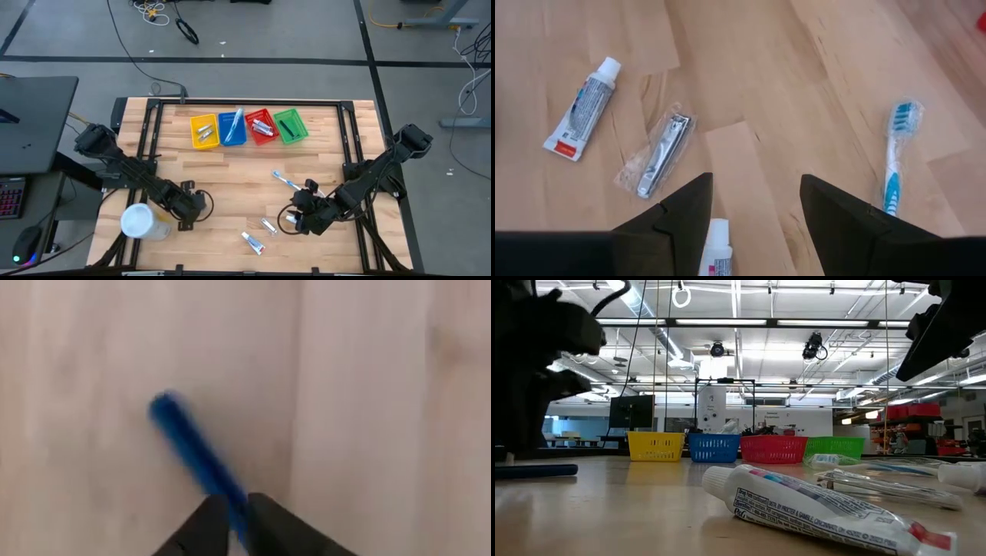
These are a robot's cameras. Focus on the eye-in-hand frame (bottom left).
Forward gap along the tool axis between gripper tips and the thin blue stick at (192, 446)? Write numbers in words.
two centimetres
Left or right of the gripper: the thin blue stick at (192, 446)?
left
